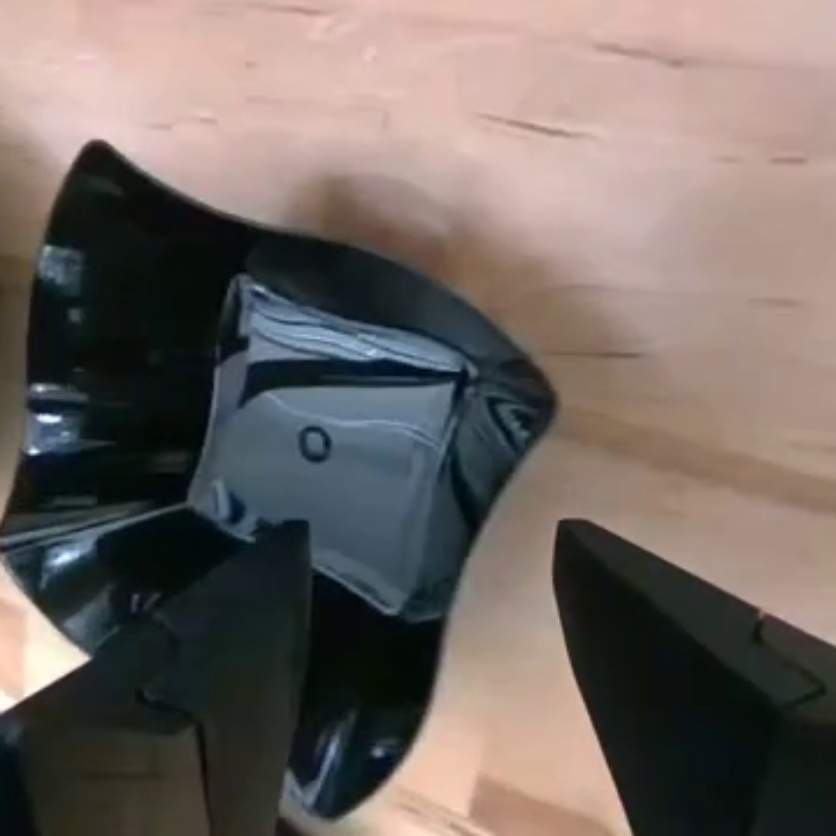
The left/right gap between the gripper fingers and the wavy-edged plate @ (254, 453) measures 2.9 cm left.
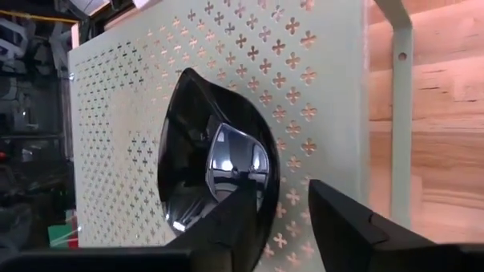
The left/right gap between the gripper fingers and the round glossy dish @ (216, 172) measures 3.0 cm left.
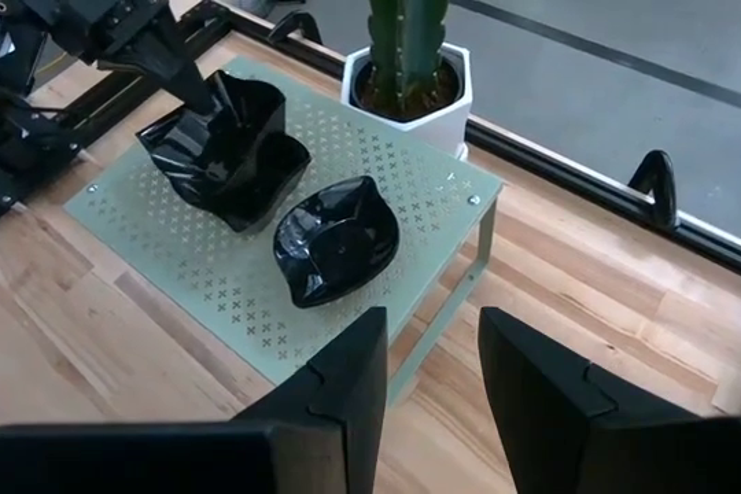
The left/right gap between the gripper fingers and the stand @ (157, 227) measures 21.4 cm left.
